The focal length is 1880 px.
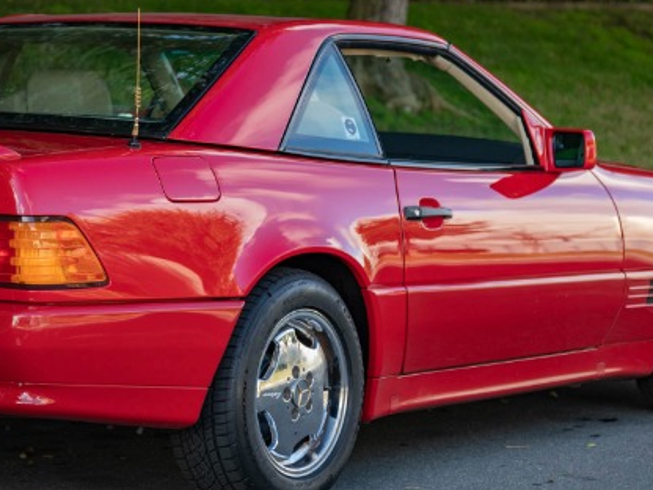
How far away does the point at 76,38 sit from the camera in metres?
6.43

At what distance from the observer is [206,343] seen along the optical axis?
5392 mm

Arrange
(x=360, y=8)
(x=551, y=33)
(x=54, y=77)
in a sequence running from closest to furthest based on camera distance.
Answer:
(x=54, y=77) < (x=360, y=8) < (x=551, y=33)

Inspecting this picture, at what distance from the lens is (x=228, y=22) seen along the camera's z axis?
624 cm

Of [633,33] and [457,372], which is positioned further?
[633,33]

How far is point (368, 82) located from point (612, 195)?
460 inches

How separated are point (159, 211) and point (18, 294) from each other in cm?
49

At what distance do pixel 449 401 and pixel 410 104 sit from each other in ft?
39.3

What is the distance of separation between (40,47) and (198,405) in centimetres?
166

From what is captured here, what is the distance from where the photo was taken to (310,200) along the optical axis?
18.9 feet

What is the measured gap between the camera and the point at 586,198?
6.95 metres

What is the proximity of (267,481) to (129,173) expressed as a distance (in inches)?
40.5

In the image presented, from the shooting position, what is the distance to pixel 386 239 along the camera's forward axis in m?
6.00

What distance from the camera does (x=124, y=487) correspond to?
6007 millimetres

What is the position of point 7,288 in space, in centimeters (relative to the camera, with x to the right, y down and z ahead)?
(-85, 11, 503)

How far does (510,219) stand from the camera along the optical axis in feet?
21.5

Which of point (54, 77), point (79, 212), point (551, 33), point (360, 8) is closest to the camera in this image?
point (79, 212)

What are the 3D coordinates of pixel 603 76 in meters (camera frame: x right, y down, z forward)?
(3.32, -2.02, 22.39)

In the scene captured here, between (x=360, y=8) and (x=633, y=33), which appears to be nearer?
(x=360, y=8)

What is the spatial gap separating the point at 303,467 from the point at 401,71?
12.8 meters

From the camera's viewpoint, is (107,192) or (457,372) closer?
(107,192)

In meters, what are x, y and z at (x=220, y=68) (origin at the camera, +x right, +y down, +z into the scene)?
(-0.33, -0.55, 5.85)

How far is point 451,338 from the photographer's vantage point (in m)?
6.32
